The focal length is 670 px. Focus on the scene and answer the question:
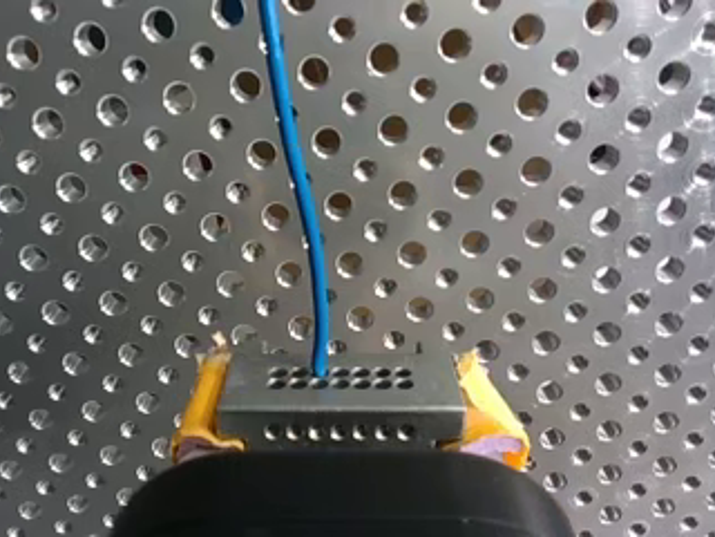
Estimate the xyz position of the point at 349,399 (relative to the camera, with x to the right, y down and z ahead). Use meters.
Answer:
(-0.001, 0.021, 0.107)

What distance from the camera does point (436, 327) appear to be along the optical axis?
0.228 m

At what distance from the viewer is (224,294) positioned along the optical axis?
0.727 ft

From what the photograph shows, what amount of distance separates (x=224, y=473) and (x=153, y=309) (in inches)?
6.03

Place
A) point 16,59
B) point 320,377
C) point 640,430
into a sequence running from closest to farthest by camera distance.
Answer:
point 320,377 < point 16,59 < point 640,430

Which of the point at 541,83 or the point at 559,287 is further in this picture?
the point at 559,287

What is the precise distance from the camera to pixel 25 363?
0.754 ft

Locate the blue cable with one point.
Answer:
(302, 202)

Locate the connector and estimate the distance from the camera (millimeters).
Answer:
(342, 397), 108 millimeters

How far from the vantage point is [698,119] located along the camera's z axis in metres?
0.203

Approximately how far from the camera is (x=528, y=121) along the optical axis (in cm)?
20.2

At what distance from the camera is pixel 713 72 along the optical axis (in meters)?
0.198

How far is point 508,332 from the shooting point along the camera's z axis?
229 mm

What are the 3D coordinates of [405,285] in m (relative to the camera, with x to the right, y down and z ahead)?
(0.016, 0.006, 0.221)

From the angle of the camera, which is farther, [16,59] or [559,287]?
[559,287]

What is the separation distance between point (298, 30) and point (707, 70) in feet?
0.381

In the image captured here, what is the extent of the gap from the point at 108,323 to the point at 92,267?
0.021m

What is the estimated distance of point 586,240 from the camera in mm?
217

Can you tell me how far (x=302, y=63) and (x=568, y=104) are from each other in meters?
0.078
